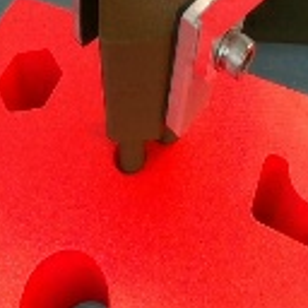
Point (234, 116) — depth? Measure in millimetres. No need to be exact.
Roughly 177mm.
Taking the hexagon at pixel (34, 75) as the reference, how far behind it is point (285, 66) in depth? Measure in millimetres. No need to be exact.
Roughly 43mm.
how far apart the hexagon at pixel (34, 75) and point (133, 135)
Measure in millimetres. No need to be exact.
Roughly 101mm.
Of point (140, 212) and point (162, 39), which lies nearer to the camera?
Point (162, 39).
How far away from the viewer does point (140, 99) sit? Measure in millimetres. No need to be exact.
Roughly 126mm.
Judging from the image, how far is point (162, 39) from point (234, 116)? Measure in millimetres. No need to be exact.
Roughly 74mm.
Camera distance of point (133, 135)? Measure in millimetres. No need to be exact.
Roughly 140mm.
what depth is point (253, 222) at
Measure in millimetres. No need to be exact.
Roughly 154mm.
